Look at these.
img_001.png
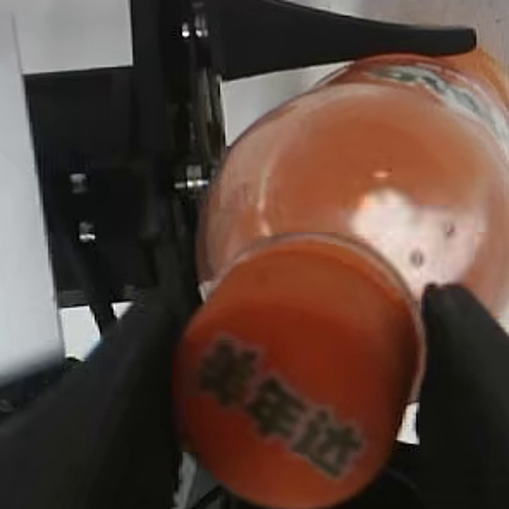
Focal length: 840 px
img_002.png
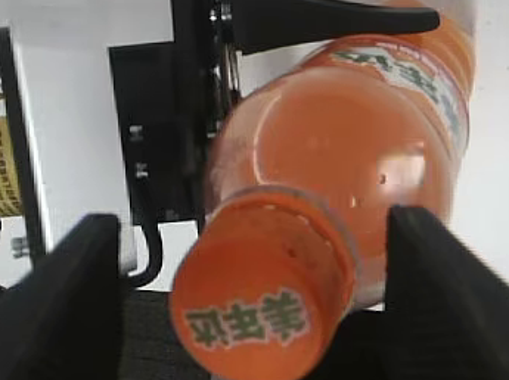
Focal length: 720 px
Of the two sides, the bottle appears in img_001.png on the right.
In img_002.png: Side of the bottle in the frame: right.
